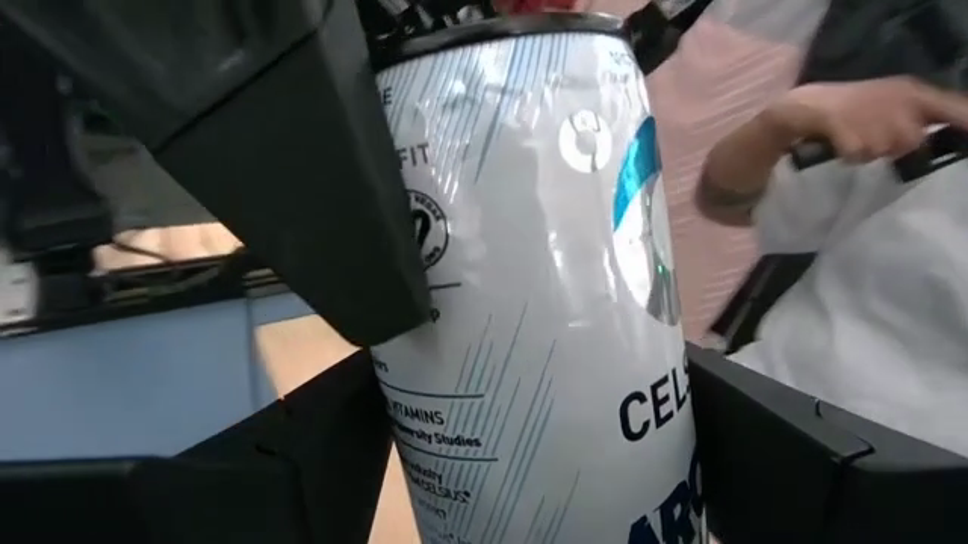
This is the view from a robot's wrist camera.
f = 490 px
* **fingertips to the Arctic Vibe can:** 3.8 centimeters
